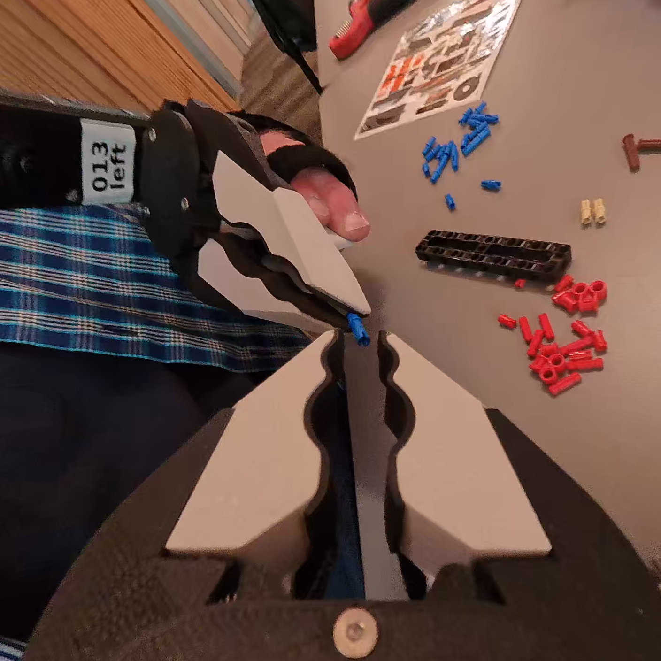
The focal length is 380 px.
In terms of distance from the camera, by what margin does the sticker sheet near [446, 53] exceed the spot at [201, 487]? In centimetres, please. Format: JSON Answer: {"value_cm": 32.6}
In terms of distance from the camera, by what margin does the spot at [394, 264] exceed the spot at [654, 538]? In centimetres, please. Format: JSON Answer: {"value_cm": 17.6}
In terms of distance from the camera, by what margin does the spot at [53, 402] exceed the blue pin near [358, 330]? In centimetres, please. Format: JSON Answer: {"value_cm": 4.3}
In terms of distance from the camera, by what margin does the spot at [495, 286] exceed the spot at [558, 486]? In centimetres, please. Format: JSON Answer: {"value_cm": 16.8}
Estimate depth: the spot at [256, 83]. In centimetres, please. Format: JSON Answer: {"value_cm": 396.7}
